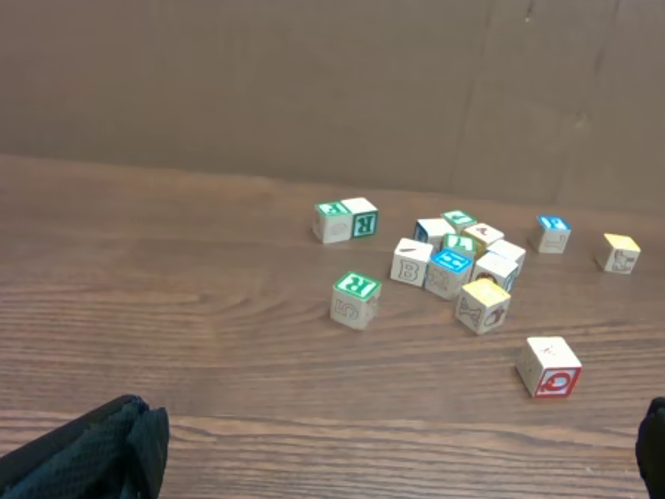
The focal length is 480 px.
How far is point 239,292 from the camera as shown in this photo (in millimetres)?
407

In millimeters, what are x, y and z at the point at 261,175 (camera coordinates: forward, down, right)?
(637, -96, -90)

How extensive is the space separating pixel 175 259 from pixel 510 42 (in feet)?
1.413

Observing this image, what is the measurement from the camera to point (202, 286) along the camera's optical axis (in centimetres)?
41.2

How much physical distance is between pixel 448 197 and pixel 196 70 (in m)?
0.340

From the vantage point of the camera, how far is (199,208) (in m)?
0.531

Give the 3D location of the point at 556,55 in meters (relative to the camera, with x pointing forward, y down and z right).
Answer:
(0.536, -0.227, 0.261)

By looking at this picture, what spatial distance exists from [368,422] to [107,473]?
234mm

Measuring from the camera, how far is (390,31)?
539 mm

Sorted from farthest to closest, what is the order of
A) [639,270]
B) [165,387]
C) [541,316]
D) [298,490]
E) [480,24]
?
[480,24], [639,270], [541,316], [165,387], [298,490]

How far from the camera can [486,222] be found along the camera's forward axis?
0.563 metres

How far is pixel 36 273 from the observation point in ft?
1.349

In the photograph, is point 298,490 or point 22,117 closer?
point 298,490

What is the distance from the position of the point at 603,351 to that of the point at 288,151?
1.400 ft

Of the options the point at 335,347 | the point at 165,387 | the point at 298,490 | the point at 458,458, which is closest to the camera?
the point at 298,490

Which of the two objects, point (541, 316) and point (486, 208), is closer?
point (541, 316)

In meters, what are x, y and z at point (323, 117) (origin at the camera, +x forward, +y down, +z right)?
(0.594, -0.161, -0.009)

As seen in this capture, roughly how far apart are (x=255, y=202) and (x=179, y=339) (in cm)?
23.5

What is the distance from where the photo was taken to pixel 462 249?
43.5 cm

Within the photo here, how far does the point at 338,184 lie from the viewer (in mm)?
628

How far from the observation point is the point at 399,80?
56.4cm

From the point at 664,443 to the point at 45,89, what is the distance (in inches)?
27.53

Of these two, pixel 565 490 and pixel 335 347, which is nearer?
pixel 565 490
